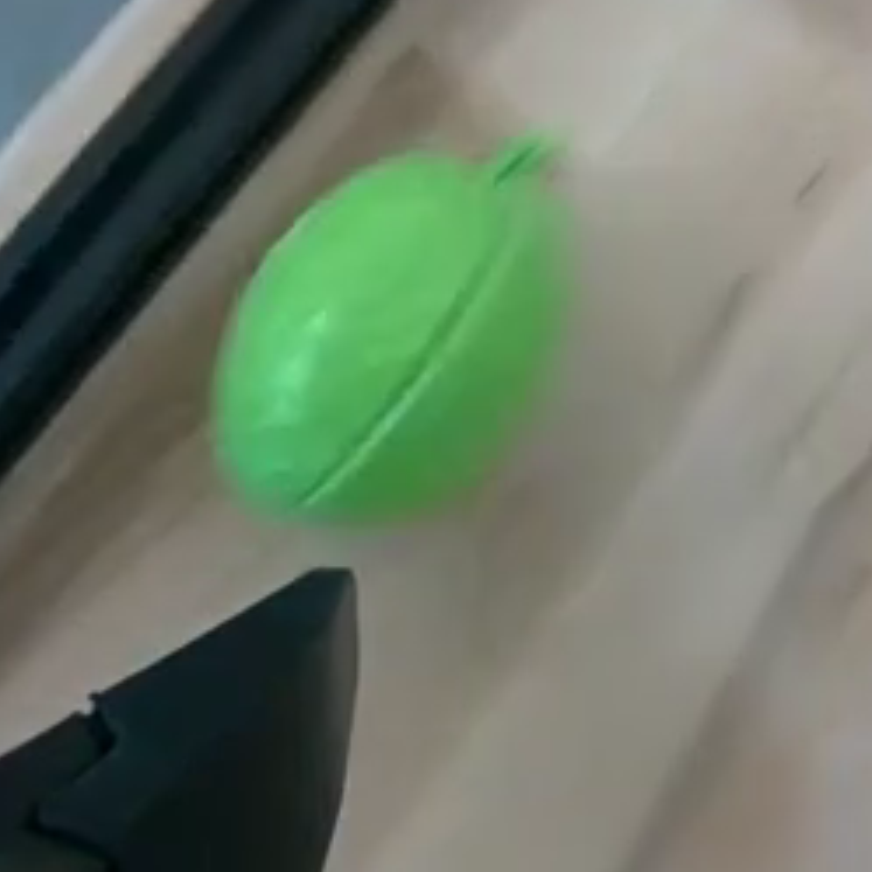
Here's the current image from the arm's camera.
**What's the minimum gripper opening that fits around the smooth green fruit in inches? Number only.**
2.1

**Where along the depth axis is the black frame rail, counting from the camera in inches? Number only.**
8.1

